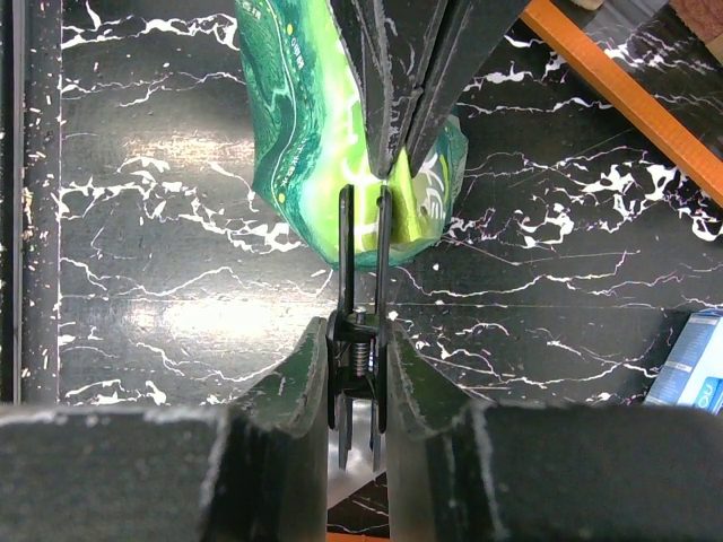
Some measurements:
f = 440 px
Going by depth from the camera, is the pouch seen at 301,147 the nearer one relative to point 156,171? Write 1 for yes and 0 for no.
1
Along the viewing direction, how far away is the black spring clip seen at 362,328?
~132 millimetres.
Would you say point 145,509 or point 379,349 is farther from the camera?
Point 379,349.
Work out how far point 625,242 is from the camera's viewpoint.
~336 millimetres.
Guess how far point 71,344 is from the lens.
~337 millimetres.
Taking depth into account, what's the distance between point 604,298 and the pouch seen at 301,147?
~266 millimetres.
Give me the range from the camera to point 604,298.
~336 millimetres.
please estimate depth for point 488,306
~336 millimetres.
